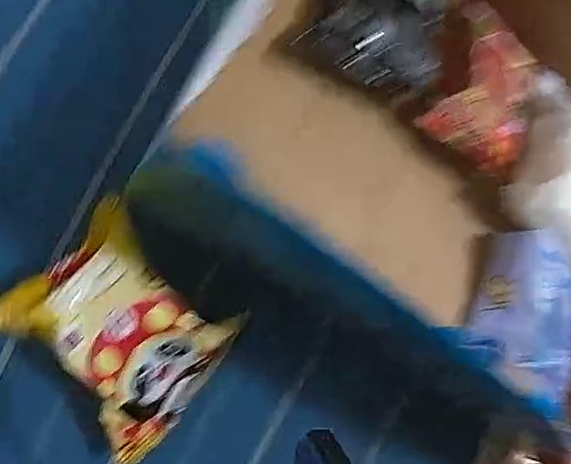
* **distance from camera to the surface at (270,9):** 28.8 cm
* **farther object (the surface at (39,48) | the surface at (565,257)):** the surface at (565,257)
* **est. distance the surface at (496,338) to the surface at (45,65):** 29.3 cm
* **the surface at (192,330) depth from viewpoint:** 22.9 cm
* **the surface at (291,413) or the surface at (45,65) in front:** the surface at (45,65)
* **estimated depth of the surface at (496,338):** 30.7 cm
